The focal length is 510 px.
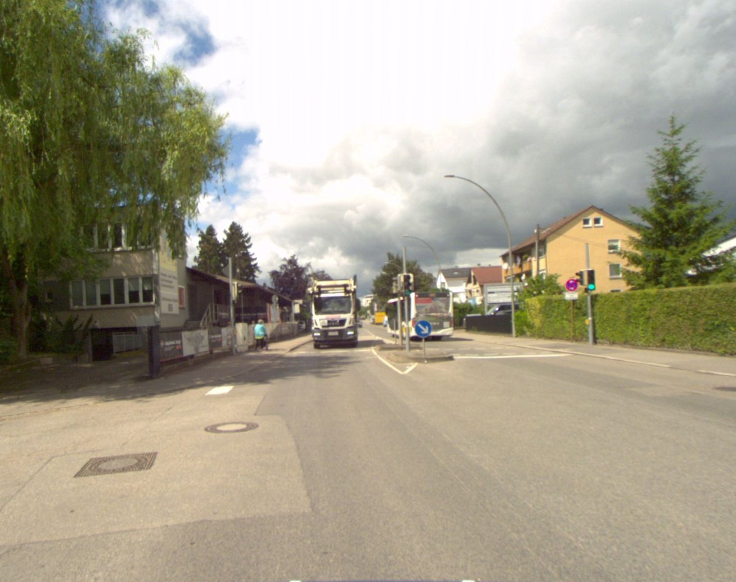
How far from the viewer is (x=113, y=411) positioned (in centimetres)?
998

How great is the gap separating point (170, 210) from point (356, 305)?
16312 mm

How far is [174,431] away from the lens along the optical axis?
747cm

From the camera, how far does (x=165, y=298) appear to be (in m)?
28.3

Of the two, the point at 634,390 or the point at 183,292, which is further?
the point at 183,292

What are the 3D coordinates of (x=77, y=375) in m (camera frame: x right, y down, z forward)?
(-9.92, 2.85, 16.02)

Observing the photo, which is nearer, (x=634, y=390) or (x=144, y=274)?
(x=634, y=390)

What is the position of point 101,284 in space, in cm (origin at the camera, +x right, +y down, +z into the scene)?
(-1551, -35, 2773)

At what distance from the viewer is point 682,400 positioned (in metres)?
10.4

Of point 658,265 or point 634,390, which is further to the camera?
point 658,265

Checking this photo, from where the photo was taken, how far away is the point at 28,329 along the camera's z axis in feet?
80.7

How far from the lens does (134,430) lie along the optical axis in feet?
25.7

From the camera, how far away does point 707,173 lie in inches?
910

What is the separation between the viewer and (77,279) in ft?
75.4

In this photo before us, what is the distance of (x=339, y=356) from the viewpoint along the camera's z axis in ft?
72.5

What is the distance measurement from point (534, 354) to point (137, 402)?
15.8m

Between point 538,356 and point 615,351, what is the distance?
2.75 meters

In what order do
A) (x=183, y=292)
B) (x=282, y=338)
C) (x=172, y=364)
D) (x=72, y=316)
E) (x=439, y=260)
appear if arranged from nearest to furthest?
(x=172, y=364) < (x=72, y=316) < (x=183, y=292) < (x=282, y=338) < (x=439, y=260)

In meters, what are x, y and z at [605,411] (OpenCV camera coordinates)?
(3.92, 2.07, 9.23)

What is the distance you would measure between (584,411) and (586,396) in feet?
5.98

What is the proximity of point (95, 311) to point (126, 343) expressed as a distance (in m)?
5.22

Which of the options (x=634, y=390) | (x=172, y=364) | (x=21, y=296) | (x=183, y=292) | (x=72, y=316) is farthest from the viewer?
(x=183, y=292)

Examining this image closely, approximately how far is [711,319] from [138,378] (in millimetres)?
16980
